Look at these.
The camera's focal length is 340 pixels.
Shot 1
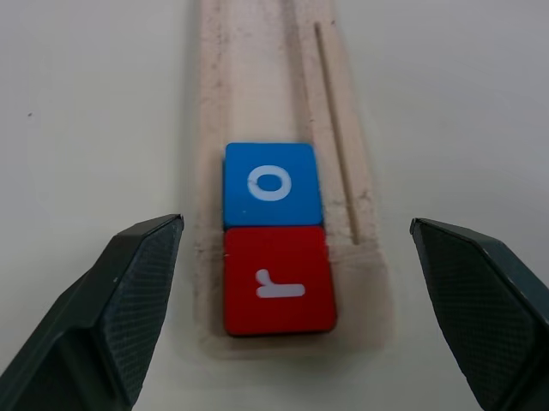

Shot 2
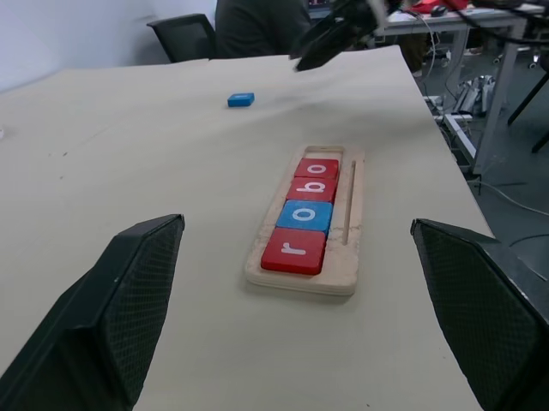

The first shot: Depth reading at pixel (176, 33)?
Close to 15.4 centimeters.
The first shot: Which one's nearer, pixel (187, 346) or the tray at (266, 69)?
Pixel (187, 346) is the nearer one.
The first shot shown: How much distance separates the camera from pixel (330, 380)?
About 9.7 centimeters from the camera.
